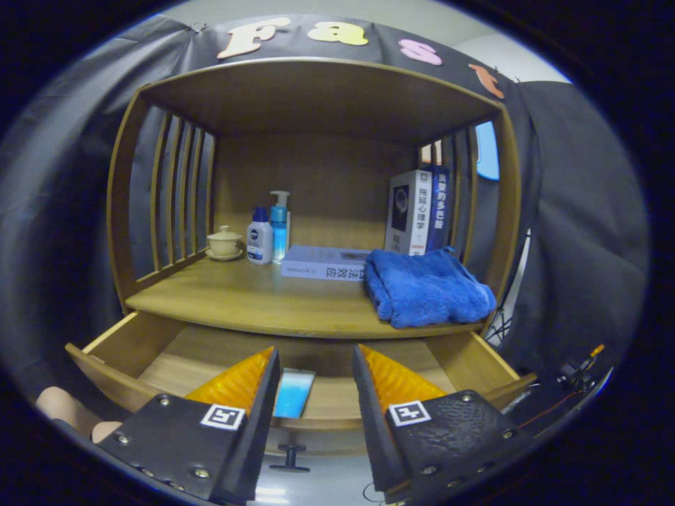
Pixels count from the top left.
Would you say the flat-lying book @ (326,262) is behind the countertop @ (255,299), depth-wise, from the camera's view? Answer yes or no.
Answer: yes
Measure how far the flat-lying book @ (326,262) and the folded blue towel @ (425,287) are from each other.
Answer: 21.3 cm
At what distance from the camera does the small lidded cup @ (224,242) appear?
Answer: 47.0 cm
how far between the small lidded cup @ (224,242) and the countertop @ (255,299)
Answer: 22.8 cm
